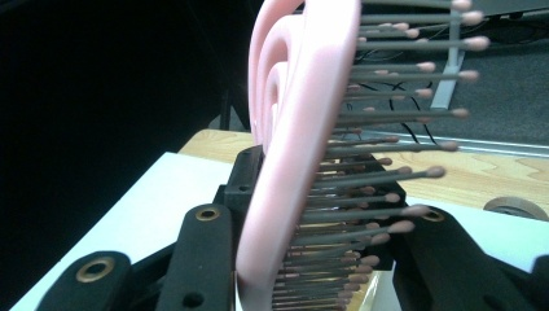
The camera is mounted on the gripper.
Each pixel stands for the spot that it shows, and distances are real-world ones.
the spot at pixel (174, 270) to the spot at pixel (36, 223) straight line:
1.117 m
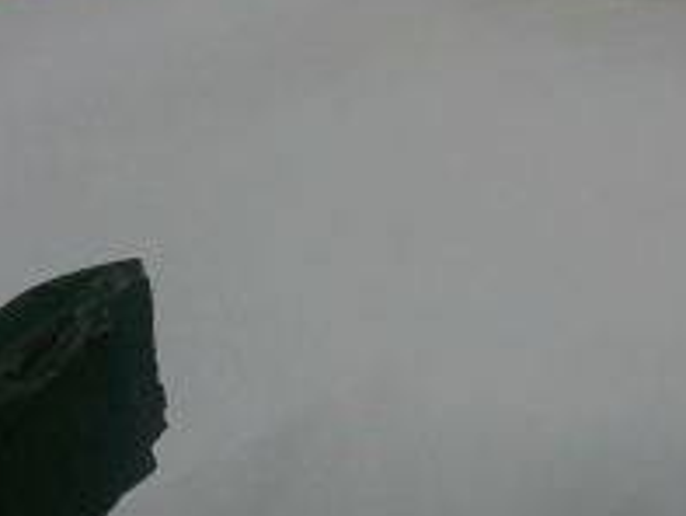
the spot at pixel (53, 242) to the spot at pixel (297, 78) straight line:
0.100 m
